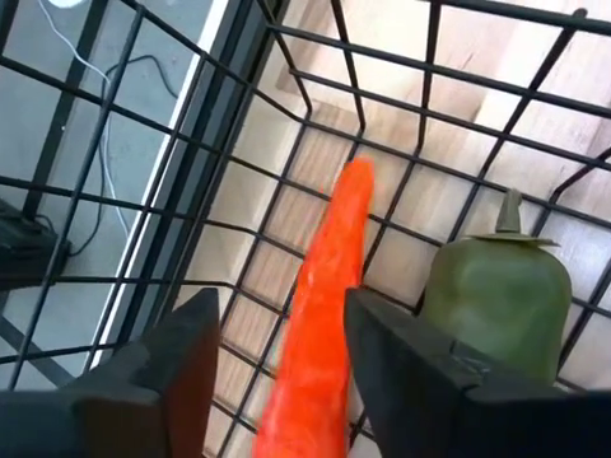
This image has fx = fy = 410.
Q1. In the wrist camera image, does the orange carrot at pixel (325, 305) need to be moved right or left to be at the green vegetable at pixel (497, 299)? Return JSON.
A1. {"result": "right"}

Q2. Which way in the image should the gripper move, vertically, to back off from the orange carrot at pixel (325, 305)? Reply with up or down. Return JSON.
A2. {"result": "up"}

